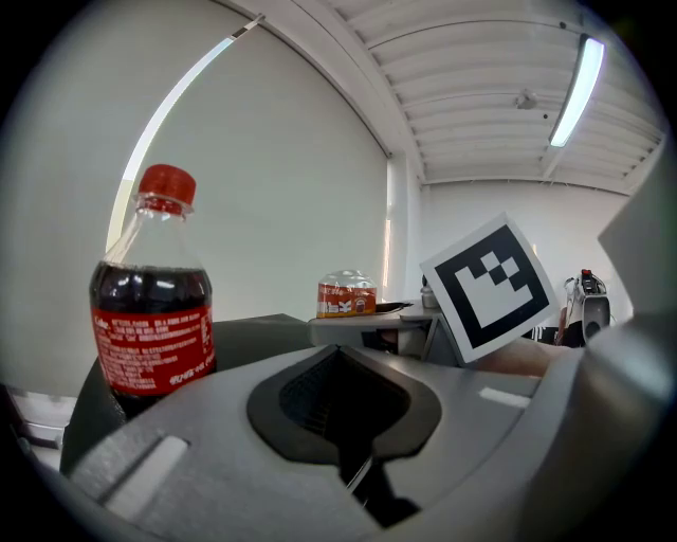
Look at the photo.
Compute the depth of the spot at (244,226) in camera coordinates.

Maybe 51.7 centimetres.

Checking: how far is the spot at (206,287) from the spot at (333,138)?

Looks like 117.6 centimetres.

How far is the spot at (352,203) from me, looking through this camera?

About 107.4 centimetres from the camera.

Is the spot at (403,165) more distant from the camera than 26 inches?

Yes.

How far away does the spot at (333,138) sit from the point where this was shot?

Approximately 86.8 centimetres.

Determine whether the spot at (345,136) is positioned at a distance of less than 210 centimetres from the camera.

Yes.

